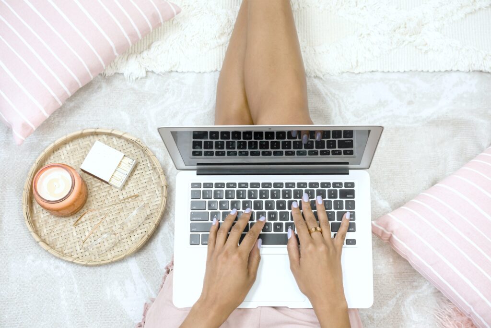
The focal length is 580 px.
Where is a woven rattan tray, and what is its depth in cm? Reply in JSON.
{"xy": [98, 198], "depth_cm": 107.5}
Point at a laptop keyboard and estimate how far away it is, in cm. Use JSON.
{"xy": [268, 206], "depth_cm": 95.6}
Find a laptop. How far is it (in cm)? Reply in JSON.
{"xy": [270, 196], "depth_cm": 95.9}
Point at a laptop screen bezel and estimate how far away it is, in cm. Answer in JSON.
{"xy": [183, 165], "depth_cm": 96.0}
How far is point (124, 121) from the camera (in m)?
1.16
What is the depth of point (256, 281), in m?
0.95
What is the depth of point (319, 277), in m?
0.90
